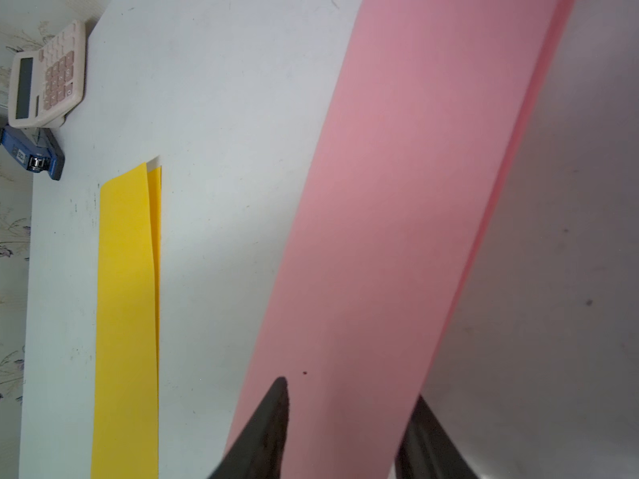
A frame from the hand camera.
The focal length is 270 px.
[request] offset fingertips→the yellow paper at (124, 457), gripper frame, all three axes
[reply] Left by 18.8 centimetres / down by 17.6 centimetres / forward by 6.4 centimetres
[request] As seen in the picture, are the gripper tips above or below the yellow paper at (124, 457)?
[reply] Above
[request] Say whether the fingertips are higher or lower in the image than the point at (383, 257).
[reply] Lower
